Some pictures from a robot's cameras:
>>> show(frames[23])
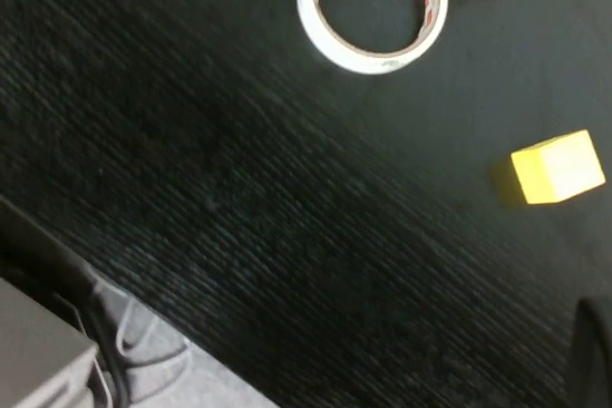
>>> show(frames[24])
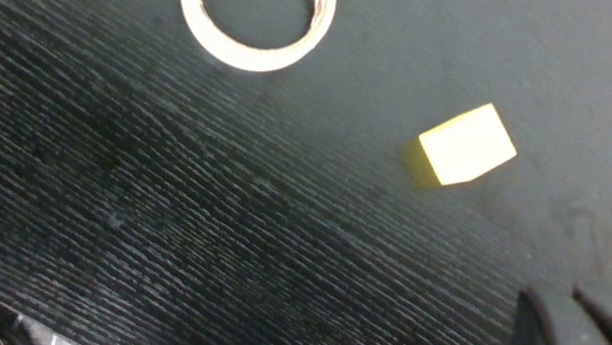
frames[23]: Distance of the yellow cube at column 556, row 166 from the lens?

417 millimetres.

